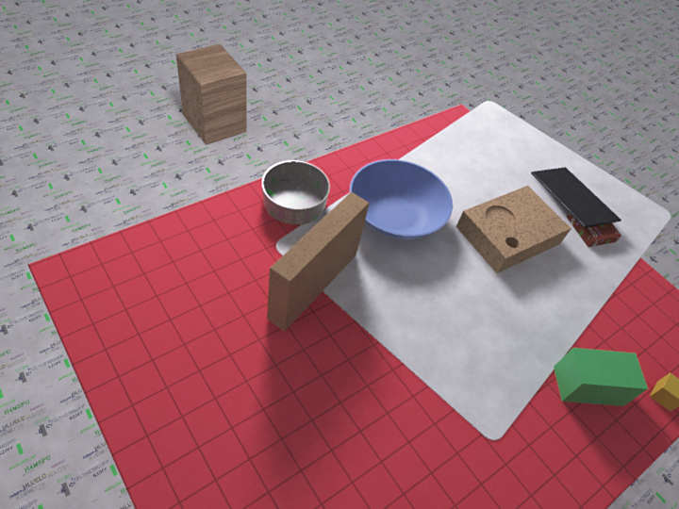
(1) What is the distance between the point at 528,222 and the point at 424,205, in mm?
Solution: 152
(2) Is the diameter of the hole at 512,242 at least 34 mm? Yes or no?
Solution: No
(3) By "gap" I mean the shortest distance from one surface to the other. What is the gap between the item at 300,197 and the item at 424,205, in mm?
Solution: 29
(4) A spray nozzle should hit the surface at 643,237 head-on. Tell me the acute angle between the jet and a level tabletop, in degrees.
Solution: 90
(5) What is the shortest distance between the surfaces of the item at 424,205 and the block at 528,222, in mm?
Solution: 19
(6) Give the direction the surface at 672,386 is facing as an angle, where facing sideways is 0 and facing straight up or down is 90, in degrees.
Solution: 89
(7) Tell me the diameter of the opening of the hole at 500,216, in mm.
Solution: 46
